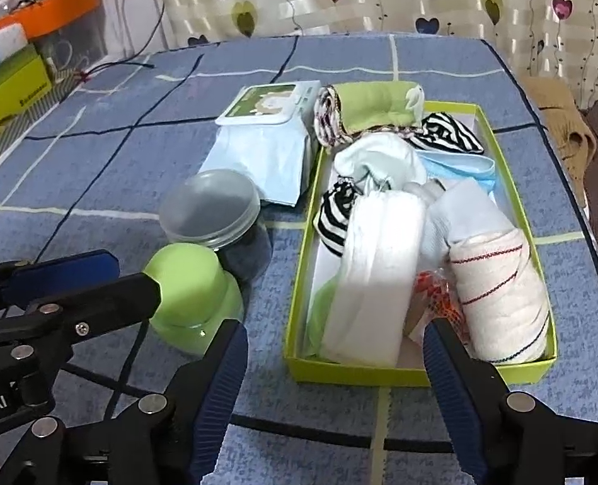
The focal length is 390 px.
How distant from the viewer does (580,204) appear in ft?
0.890

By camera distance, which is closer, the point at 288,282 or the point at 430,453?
the point at 430,453

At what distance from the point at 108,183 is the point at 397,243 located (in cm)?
33.5

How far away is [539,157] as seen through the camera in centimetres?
31.7

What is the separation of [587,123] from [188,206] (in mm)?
833

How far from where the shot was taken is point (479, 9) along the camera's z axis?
594mm

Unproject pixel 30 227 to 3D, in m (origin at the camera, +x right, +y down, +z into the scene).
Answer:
(-0.309, -0.014, 0.367)

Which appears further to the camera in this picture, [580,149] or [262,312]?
[580,149]

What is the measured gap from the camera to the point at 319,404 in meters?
0.210

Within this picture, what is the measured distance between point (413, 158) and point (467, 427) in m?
0.232

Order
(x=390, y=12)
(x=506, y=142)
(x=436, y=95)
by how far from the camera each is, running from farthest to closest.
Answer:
(x=390, y=12)
(x=436, y=95)
(x=506, y=142)

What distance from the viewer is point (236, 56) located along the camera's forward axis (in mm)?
599

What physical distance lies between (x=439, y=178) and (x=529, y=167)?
13.0cm

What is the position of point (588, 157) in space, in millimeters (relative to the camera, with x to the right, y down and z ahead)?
(474, -137, 496)

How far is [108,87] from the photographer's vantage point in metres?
0.613

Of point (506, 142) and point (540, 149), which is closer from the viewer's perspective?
point (540, 149)

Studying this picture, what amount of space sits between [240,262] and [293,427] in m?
0.113

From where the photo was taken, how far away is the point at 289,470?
186mm

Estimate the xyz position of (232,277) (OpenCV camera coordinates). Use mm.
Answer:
(-42, 22, 241)

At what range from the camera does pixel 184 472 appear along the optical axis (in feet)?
0.213

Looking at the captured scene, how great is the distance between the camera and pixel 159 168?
40.1cm

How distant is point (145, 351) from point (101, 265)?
0.348 ft

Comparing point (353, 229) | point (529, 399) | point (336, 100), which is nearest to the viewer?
point (529, 399)
